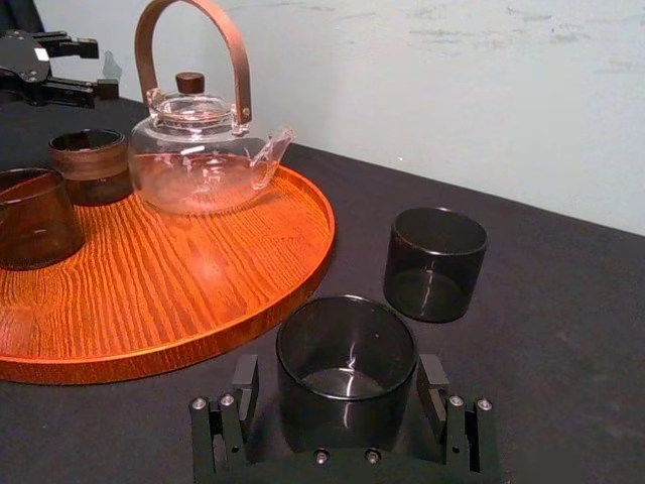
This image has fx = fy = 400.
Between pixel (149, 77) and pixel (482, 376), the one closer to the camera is pixel (482, 376).
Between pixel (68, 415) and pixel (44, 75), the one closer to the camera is pixel (68, 415).
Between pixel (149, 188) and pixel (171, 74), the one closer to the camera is pixel (149, 188).
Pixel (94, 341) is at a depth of 25.2 cm.
